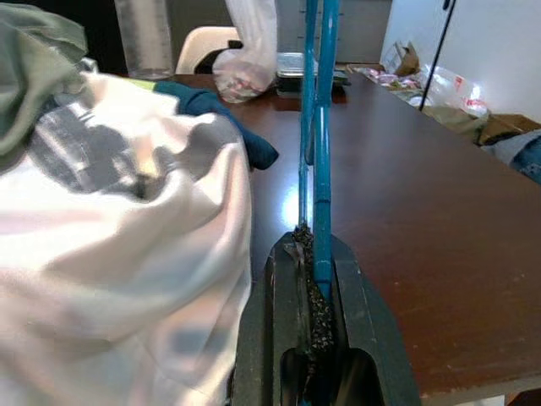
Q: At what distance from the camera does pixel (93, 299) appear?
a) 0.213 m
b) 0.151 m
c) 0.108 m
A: c
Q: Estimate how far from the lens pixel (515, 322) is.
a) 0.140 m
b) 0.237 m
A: b
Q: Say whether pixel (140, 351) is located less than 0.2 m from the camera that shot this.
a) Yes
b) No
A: a
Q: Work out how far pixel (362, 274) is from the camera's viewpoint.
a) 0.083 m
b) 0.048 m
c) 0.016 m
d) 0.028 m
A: a
